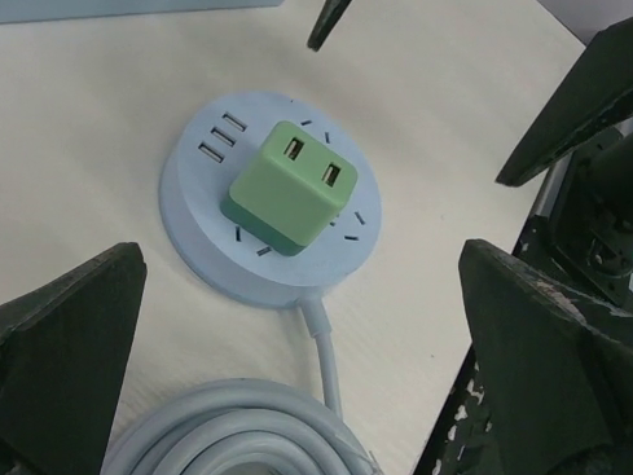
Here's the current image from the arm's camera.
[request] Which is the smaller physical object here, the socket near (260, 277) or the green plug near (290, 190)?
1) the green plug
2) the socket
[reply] 1)
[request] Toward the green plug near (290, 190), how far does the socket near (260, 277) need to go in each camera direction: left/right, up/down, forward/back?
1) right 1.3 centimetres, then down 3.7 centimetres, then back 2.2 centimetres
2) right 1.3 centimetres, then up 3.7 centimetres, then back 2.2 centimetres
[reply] 2)
